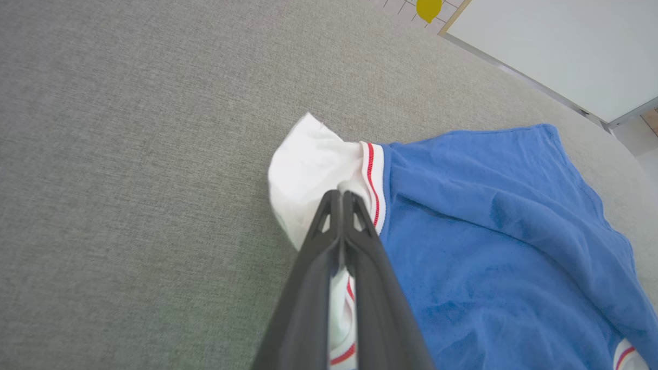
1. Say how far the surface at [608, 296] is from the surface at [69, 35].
18.2 inches
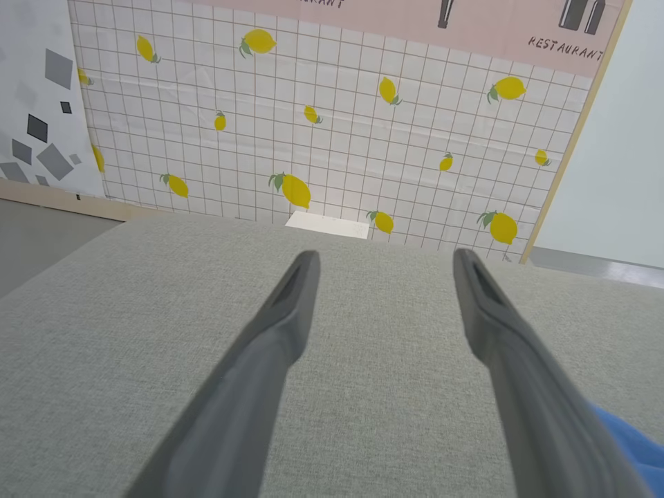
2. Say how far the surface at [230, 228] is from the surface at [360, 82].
21.4 inches
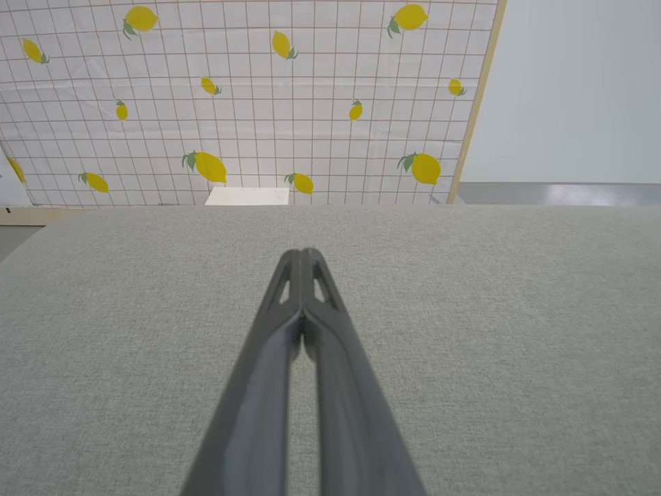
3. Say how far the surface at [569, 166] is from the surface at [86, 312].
55.4 inches
